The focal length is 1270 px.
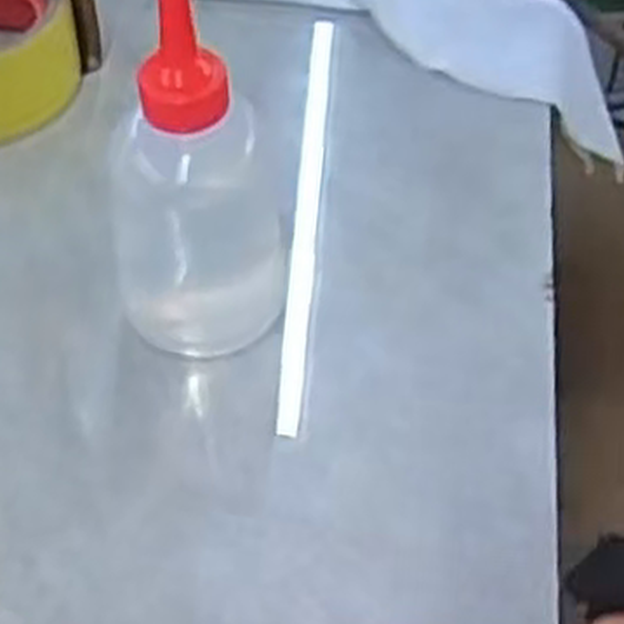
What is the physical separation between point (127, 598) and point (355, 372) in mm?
127

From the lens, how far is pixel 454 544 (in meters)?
0.43

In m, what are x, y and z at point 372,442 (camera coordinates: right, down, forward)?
(0.022, 0.048, 0.467)

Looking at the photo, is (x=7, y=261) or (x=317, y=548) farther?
(x=7, y=261)

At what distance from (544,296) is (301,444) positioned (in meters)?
0.12

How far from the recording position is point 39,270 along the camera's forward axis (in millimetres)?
521

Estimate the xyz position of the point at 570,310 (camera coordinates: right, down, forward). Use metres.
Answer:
(0.292, -0.001, 1.470)

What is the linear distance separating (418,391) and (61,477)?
137 millimetres

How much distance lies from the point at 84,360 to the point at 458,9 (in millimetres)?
263

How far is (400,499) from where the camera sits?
0.45 metres

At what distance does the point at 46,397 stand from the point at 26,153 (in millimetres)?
144

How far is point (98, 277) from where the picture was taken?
50.2 cm

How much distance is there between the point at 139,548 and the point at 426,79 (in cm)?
27.5

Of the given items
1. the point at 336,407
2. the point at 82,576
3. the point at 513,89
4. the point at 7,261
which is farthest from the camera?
the point at 513,89

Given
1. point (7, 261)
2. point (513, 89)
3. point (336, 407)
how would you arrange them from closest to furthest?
1. point (336, 407)
2. point (7, 261)
3. point (513, 89)

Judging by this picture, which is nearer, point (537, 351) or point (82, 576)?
point (82, 576)

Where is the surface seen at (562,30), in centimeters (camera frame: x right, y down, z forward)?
(11.7, -13.2, 61.6)

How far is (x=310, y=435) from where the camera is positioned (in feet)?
1.54

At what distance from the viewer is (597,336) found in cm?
146.5

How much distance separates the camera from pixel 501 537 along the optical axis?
436 mm

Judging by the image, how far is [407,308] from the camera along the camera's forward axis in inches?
20.07

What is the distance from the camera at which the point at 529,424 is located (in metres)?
0.47

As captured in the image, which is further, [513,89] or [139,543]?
[513,89]
